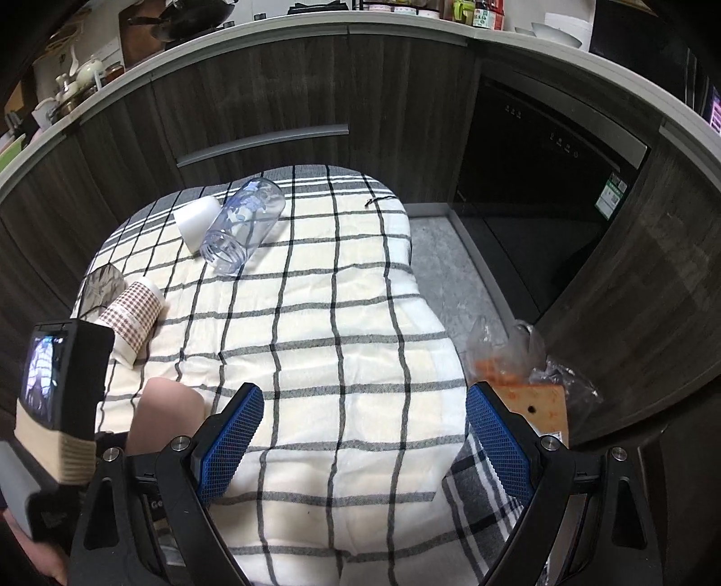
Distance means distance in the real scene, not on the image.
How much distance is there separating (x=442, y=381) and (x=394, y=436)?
0.067 metres

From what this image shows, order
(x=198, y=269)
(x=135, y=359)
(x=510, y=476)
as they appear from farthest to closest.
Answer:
(x=198, y=269) → (x=135, y=359) → (x=510, y=476)

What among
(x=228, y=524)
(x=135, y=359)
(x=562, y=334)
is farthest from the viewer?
(x=562, y=334)

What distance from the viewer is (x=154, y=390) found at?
0.174m

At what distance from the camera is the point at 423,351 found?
0.259 metres

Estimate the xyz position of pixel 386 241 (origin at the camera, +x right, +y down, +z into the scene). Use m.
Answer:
(0.026, -0.086, 0.343)

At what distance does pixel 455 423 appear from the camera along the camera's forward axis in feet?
0.722

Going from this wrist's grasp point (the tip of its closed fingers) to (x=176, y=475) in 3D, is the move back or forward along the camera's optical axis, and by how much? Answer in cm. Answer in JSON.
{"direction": "back", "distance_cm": 7.6}

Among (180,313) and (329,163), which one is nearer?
(180,313)

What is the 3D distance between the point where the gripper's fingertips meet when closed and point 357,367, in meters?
0.120

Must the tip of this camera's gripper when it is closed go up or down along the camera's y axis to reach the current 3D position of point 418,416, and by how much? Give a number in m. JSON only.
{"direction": "down", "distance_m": 0.055}

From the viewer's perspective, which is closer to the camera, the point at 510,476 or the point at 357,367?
the point at 510,476

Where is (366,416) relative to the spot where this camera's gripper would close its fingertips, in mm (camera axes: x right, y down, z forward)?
(-1, 53, 94)

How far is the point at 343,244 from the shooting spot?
34.0cm

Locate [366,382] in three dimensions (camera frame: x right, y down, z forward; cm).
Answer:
(0.0, 6.4, 24.0)

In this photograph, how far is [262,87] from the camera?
0.564 meters

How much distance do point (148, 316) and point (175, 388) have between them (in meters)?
0.123

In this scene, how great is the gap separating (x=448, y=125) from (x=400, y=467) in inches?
37.82

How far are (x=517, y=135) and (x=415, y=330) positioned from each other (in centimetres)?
63.1

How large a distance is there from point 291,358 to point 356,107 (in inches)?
30.87

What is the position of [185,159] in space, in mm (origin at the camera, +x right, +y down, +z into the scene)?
(-597, -499, 676)

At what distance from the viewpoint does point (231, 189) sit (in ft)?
1.393

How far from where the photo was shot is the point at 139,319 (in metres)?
0.229

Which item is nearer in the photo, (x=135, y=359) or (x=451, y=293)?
(x=135, y=359)

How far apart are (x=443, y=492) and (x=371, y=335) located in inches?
6.21

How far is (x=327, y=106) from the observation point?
663mm

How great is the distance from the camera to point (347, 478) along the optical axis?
0.193m
